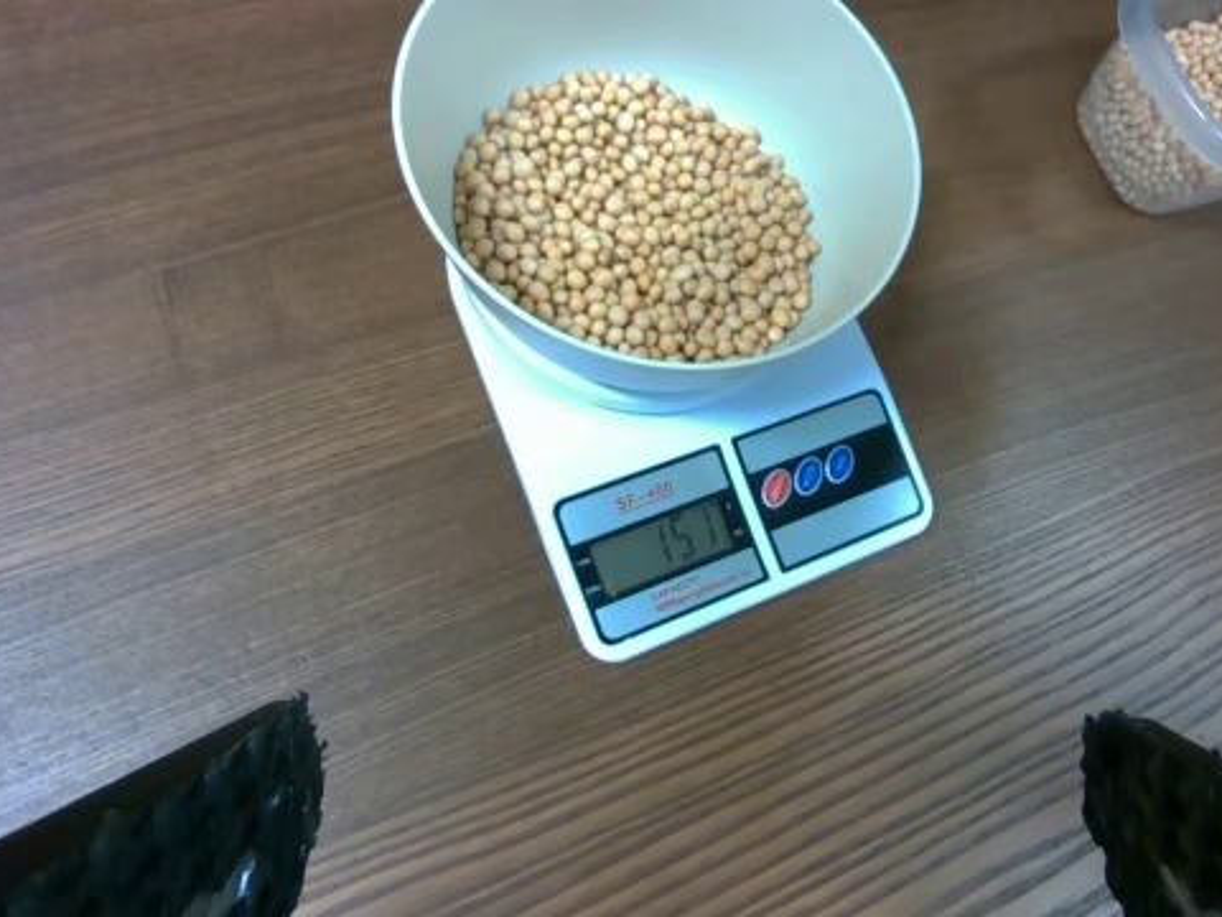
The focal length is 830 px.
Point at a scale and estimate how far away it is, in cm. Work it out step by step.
Position in the image: (711, 500)
Opposite edges: (518, 469), (862, 334)
Apparent size = √((862 − 518)² + (469 − 334)²) = 370 px
True size ≈ 15.0 cm
Distance from the camera = focal length × true size / apparent size = 830 × 15.0 / 370 = 33.6 cm
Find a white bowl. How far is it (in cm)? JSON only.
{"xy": [780, 62], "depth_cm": 31.3}
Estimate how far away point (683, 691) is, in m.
0.313
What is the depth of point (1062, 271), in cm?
40.8
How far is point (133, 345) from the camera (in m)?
0.304
